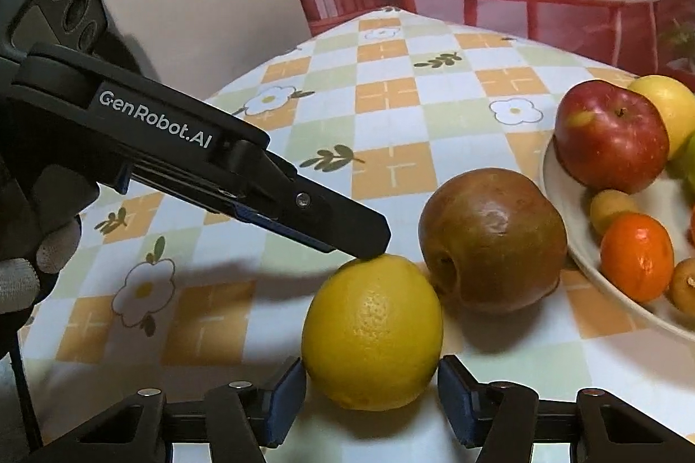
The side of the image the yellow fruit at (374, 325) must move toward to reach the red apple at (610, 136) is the right.
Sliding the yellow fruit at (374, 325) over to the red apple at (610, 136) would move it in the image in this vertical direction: up.
